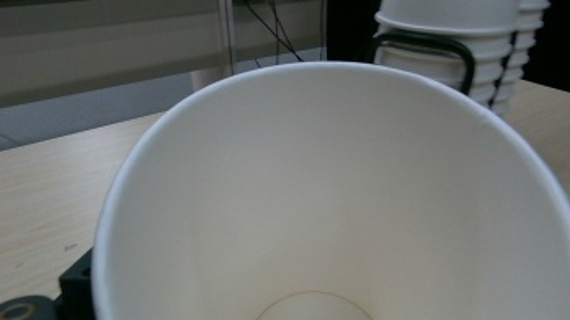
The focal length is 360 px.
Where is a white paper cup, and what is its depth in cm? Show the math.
Position in the image: (467, 17)
Edges: (378, 17), (515, 17)
Size in the image = 515 - 378 = 137 px
True size ≈ 8.1 cm
Depth = focal length × true size / size in the image = 360 × 8.1 / 137 = 21.3 cm
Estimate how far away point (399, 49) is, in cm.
22.8
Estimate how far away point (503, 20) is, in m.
0.21
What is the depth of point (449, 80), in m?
0.22
